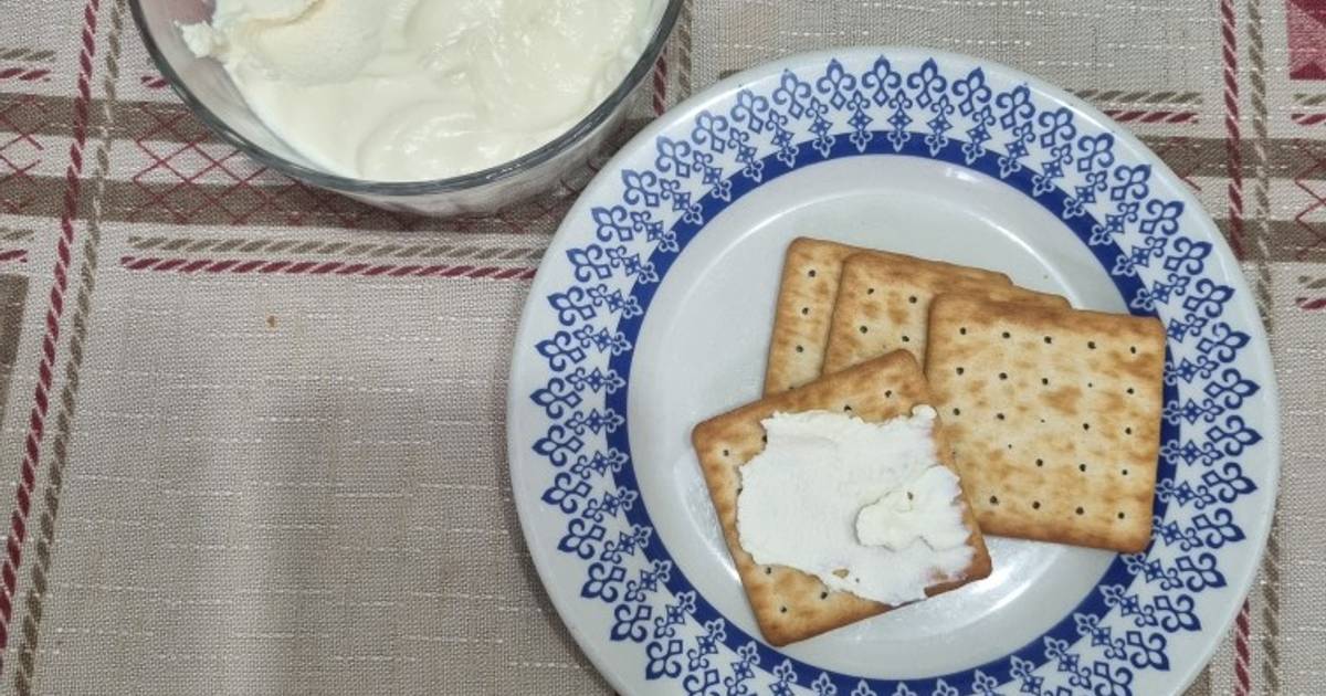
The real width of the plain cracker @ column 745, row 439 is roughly 7.5 centimeters.
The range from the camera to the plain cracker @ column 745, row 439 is 46.1 centimeters.
